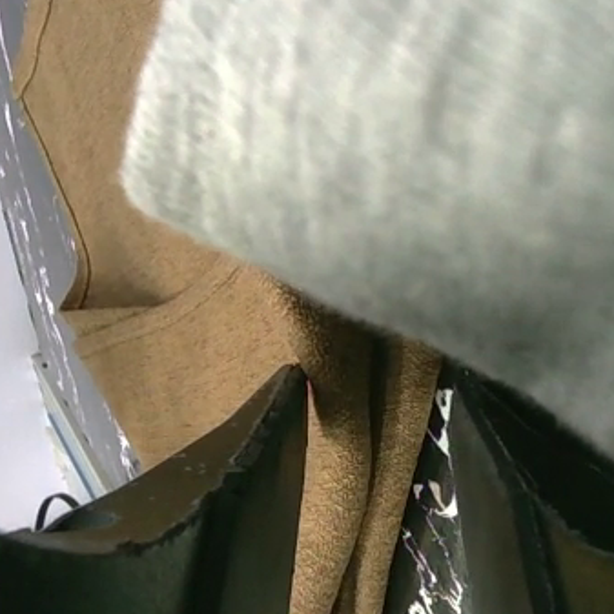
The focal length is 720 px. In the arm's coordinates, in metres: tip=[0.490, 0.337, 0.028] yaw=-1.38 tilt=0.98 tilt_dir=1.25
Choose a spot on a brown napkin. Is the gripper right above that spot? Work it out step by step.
Brown napkin: pixel (181, 327)
Going straight down, the gripper lands at: (410, 365)
Offset right in the picture ≈ -0.130 m
Offset up in the picture ≈ -0.047 m (measured in the arm's xy plane; from this camera angle, the point appears above the landing spot)
Picture right, in the arm's axes = (cos(yaw), sin(yaw)) = (cos(-1.38), sin(-1.38)) = (0.190, -0.982)
Picture up, in the arm's axes = (-sin(yaw), cos(yaw)) = (0.982, 0.190)
Move = offset right · picture right + offset up · picture up = -0.130 · (0.190, -0.982) + (-0.047) · (0.982, 0.190) = (-0.071, 0.119) m
New position = tip + move = (0.490, 0.337) + (-0.071, 0.119) = (0.419, 0.456) m
Length of the move = √((-0.071)² + 0.119²) = 0.139 m
Lined up (within 0.02 m)? 0.139 ≥ 0.02, so no
